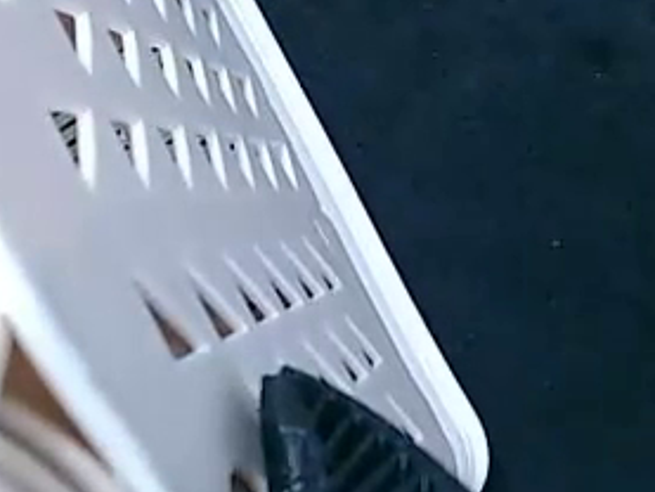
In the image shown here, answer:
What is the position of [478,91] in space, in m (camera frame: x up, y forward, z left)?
(0.030, 0.208, -0.029)

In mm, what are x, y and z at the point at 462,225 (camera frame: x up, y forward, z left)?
(4, 211, -26)

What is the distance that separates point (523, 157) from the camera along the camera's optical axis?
0.208m

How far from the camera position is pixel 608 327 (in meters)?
0.210

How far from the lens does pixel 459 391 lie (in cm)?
21.3

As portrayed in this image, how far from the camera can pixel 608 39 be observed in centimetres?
20.5

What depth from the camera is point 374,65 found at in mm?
209

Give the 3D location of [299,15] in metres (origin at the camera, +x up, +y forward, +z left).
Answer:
(0.045, 0.210, 0.006)

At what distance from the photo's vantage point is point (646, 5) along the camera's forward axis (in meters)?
0.203

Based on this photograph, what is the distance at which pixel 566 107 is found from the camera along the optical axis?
8.14 inches

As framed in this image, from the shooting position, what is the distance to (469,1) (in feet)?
0.677

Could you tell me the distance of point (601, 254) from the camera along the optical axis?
0.209m
